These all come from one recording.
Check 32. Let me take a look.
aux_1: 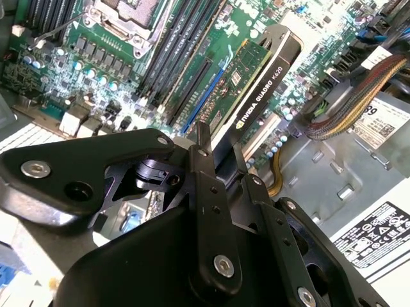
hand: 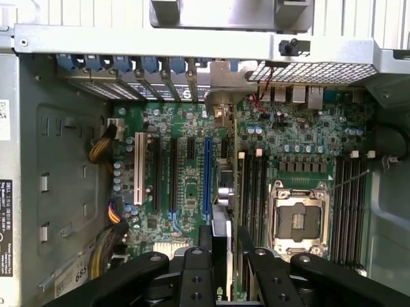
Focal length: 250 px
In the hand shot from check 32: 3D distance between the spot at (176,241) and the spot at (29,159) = 19.5 cm
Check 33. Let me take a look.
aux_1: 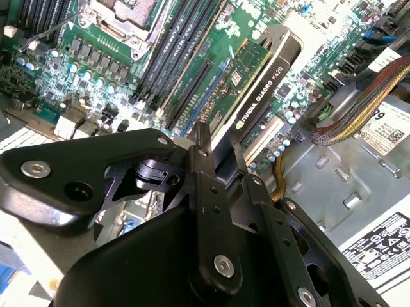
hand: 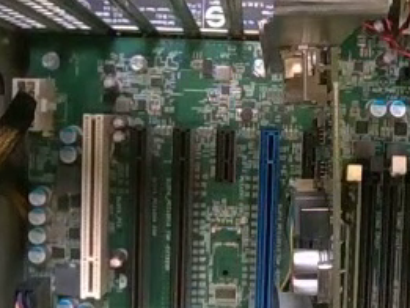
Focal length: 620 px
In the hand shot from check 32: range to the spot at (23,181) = 16.6 cm
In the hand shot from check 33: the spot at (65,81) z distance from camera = 30.0 cm
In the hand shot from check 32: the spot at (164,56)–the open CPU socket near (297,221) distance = 25.3 cm
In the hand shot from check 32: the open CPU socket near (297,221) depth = 31.2 cm
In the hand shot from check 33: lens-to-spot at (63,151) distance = 29.4 cm
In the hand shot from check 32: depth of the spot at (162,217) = 31.1 cm
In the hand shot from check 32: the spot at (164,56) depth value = 15.6 cm
